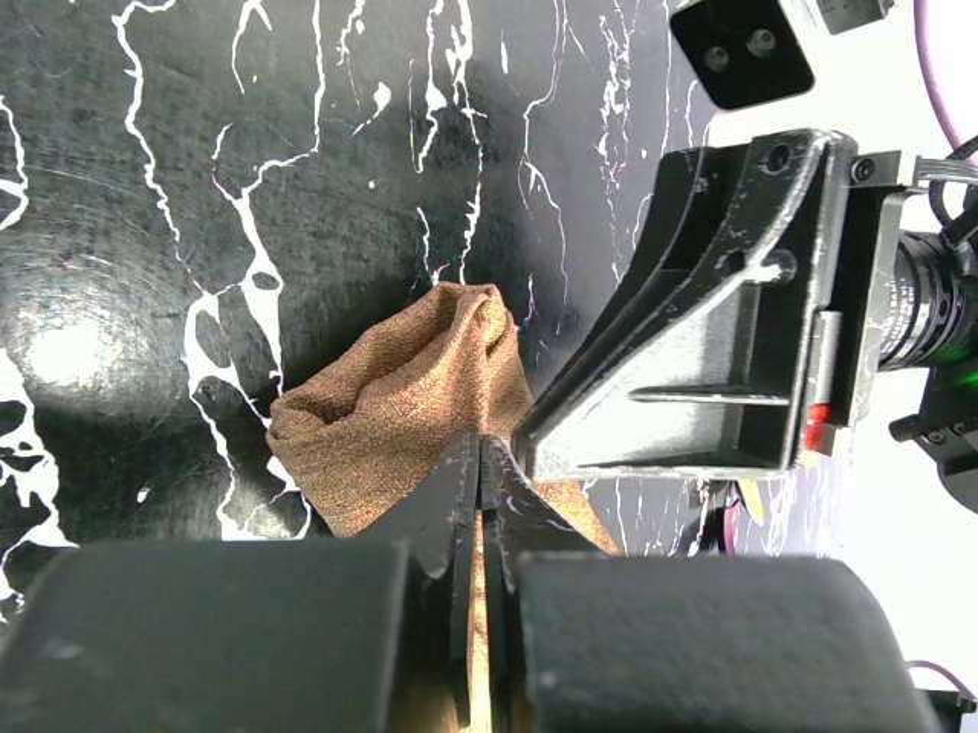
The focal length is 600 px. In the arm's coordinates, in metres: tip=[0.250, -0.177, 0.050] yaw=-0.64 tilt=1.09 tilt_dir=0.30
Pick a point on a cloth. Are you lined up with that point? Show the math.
Cloth: pixel (358, 434)
Where the gripper would land if lowered straight down: (376, 429)
Gap right in the picture ~ -0.024 m
Gap up in the picture ~ 0.003 m
Picture right, in the arm's axes = (cos(yaw), sin(yaw)) = (cos(-0.64), sin(-0.64)) = (0.802, -0.597)
Picture up, in the arm's axes = (-sin(yaw), cos(yaw)) = (0.597, 0.802)
Move = gap right * picture right + gap up * picture up = -0.024 * (0.802, -0.597) + 0.003 * (0.597, 0.802) = (-0.017, 0.017) m
New position = tip + move = (0.250, -0.177) + (-0.017, 0.017) = (0.233, -0.160) m
Distance to move = sqrt((-0.017)**2 + 0.017**2) = 0.024 m
Lined up (within 0.02 m)? 0.024 >= 0.02, so no
